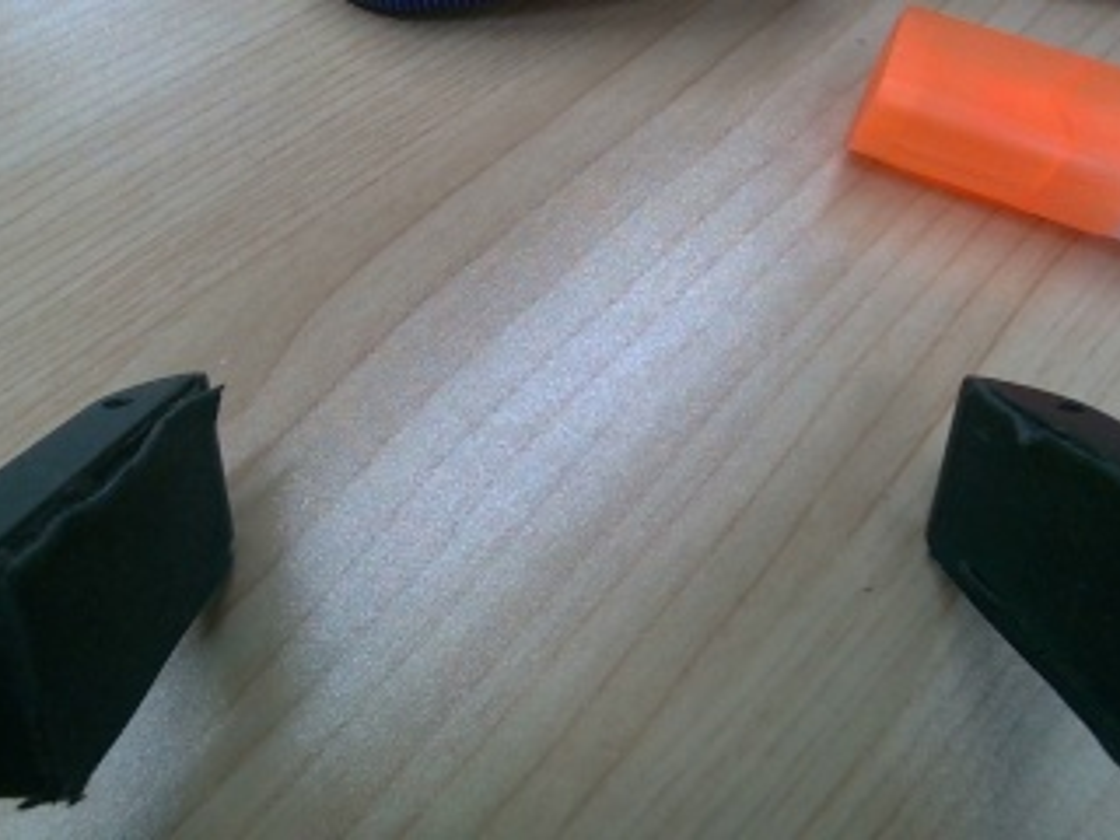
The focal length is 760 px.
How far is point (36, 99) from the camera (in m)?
0.13
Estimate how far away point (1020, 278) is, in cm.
11.5
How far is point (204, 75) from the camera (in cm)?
12.9
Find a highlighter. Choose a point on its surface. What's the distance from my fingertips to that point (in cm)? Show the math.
Where the fingertips would meet: pixel (599, 433), depth ≈ 11.2 cm
Highlighter: pixel (1069, 145), depth ≈ 10.6 cm
Ahead = object depth - fingertip depth = 10.6 - 11.2 = -0.6 cm
Right of the fingertips ≈ 6.6 cm
Down from the fingertips ≈ -4.1 cm
Distance = sqrt(ahead^2 + right^2 + down^2) = sqrt((-0.6)^2 + 6.6^2 + (-4.1)^2) = 7.8 cm
